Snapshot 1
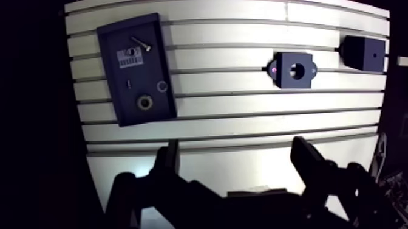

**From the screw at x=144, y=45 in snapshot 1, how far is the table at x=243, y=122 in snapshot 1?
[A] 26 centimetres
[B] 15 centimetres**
[A]

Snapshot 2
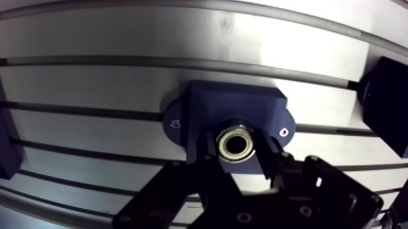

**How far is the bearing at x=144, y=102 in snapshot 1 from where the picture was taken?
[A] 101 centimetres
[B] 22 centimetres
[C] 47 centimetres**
[C]

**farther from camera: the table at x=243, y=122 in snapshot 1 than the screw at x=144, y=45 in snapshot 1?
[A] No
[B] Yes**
[B]

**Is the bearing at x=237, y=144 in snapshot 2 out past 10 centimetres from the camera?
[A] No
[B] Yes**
[B]

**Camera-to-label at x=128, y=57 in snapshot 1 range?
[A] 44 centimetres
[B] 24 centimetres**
[A]

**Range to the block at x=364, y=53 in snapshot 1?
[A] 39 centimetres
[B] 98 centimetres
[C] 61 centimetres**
[A]

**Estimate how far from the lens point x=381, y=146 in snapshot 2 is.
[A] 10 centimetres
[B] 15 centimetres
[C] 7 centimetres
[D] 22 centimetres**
[D]

